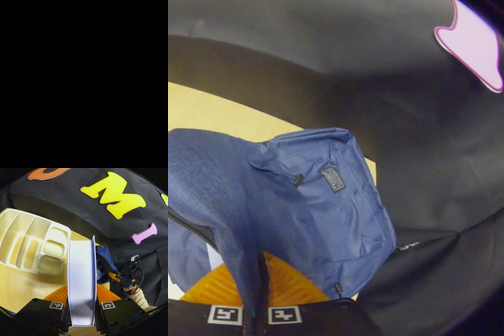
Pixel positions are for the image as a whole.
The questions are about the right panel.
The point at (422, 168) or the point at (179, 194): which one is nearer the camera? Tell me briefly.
The point at (179, 194) is closer.
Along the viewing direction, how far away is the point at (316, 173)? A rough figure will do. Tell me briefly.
About 306 millimetres.
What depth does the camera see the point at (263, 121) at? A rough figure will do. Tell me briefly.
That's 399 millimetres.
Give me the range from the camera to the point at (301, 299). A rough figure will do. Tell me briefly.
It's about 78 millimetres away.
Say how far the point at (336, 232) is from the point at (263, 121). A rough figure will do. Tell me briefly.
Close to 295 millimetres.
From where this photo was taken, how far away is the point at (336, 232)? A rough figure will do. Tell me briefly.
Looks like 274 millimetres.
